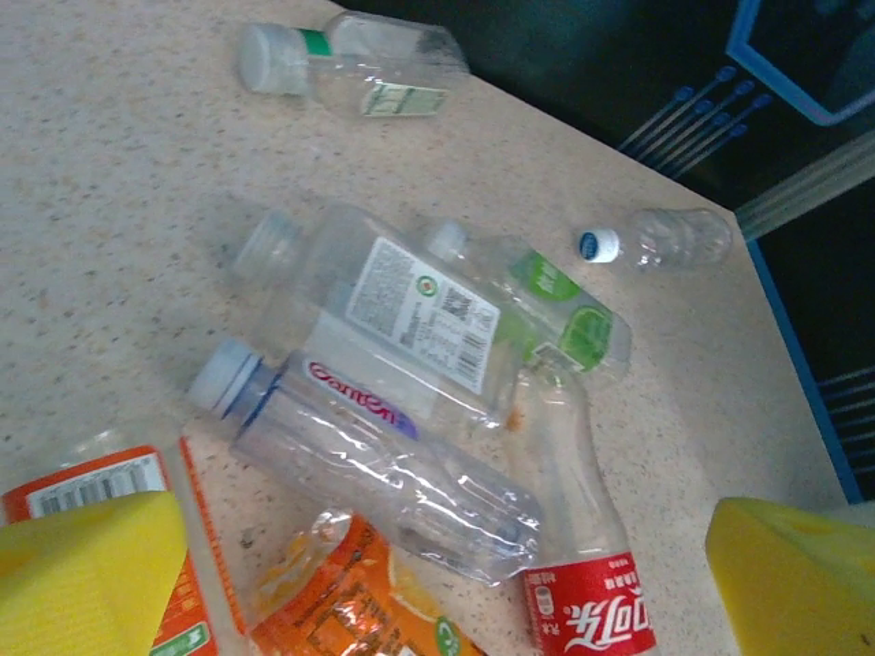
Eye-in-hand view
An arm moving in from the image's right side grabs the first object it reaches horizontally. Which is it, the orange-and-white label at x=103, y=485 or the red cola label at x=574, y=588?
A. the orange-and-white label B. the red cola label
=> B.
An arrow in the image starts at the pale blue cap at x=224, y=377 and ends at the red cola label at x=574, y=588. Ignoring vertical movement, which way does it point, right or left?
A. left B. right
=> B.
In a camera frame with z pointing forward, is the z-offset from the red cola label at x=574, y=588 to the orange-and-white label at x=103, y=485 positive or negative?
A. positive B. negative
=> B.
If the box drawn around the orange-and-white label at x=103, y=485 is expanded until it covers the orange juice bottle at x=349, y=608 too, which vertical edge of the box stays where it was, the right or left one?
A. right B. left
=> B.
Would the camera flash's light be weaker by the time it reached the red cola label at x=574, y=588 than at the orange-and-white label at x=103, y=485?
A. yes B. no
=> A.
